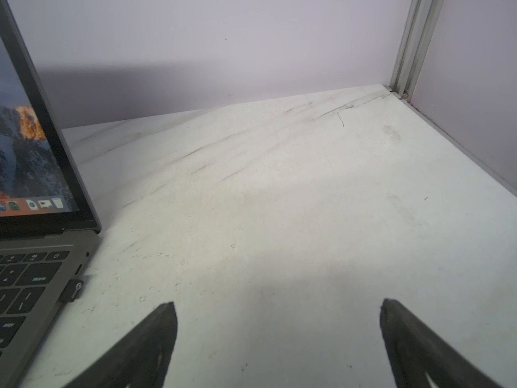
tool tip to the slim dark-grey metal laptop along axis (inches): 3.7
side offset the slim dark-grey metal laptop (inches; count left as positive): +8.5
